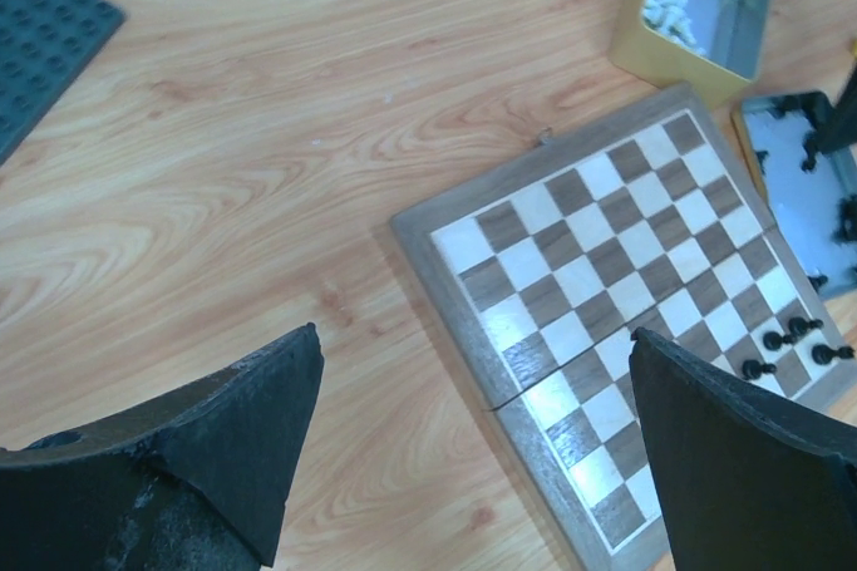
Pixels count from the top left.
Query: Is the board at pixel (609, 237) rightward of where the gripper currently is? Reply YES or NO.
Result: YES
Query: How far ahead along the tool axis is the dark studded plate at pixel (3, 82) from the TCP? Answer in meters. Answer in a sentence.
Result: The dark studded plate at pixel (3, 82) lies ahead of the gripper tips, along the gripper axis, by 0.212 meters.
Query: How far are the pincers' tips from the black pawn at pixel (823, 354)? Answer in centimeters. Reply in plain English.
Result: Straight-line range from the fingertips to the black pawn at pixel (823, 354): 39.1 centimeters.
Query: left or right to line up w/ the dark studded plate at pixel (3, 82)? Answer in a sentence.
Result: The side of the gripper that the dark studded plate at pixel (3, 82) is on is the left.
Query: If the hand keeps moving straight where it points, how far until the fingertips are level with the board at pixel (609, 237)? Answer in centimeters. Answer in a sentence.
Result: Only counting the approach direction, the board at pixel (609, 237) is forward of the fingertip plane by 19.4 centimeters.
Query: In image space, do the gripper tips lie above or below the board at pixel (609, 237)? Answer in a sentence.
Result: In the camera image, the gripper tips are below the board at pixel (609, 237).
